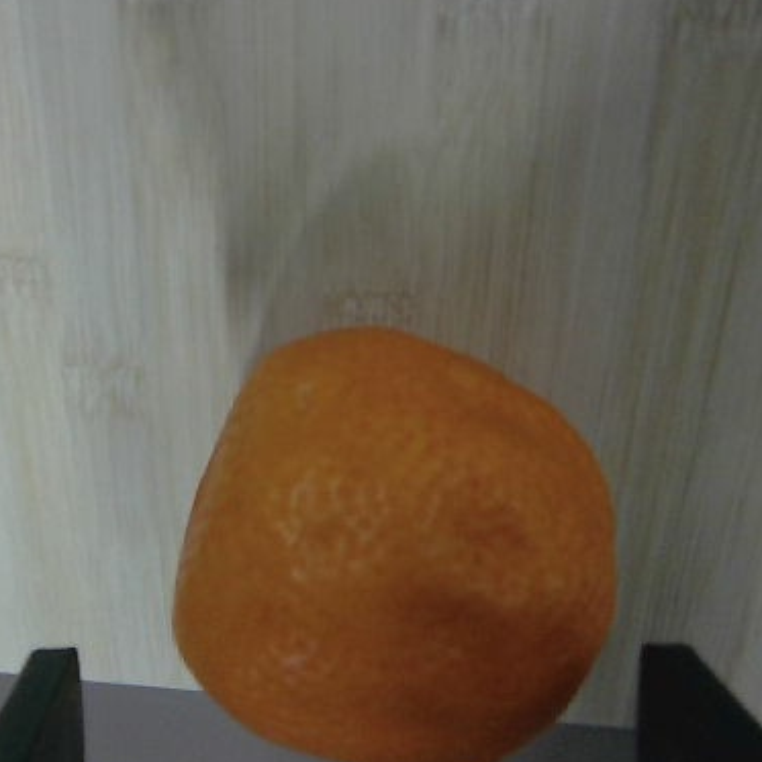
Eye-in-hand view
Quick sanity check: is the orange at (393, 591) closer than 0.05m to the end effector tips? yes
